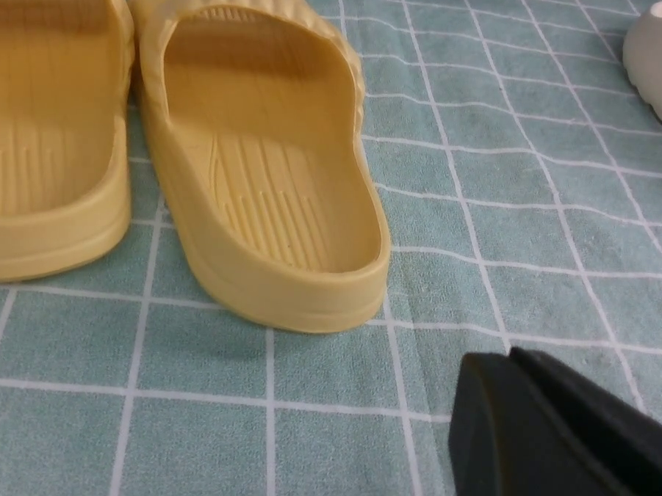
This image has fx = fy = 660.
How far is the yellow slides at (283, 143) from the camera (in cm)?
29.2
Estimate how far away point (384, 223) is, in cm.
25.7
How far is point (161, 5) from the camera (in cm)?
28.4
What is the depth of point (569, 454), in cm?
8.7
